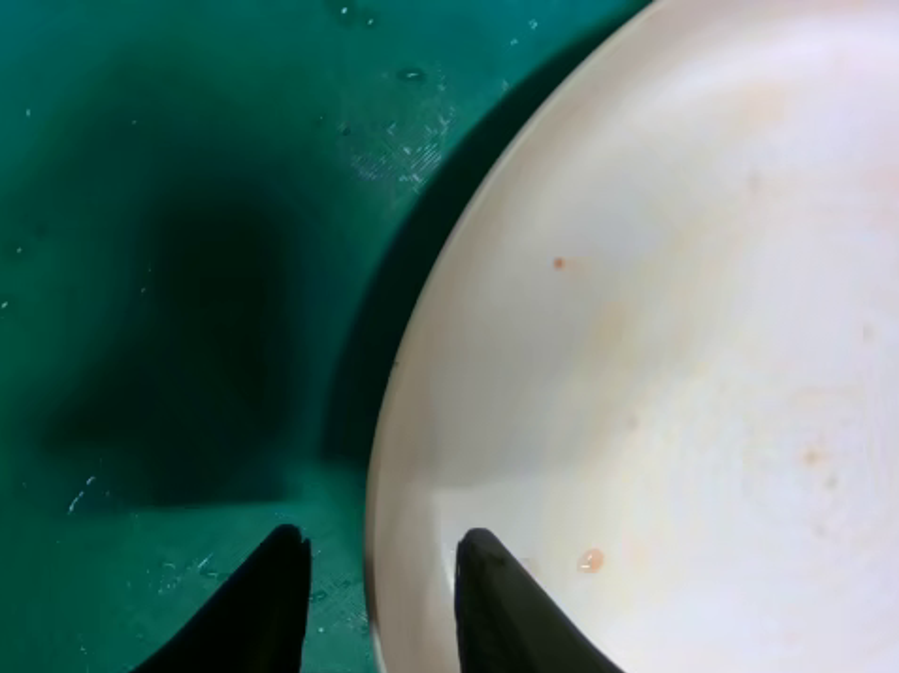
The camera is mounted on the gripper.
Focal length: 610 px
Tell me how far the end effector's fingertips are from the tray at pixel (117, 225). Reply in plain English. The gap between the jaw tips and the tray at pixel (117, 225) is about 6.6 cm.
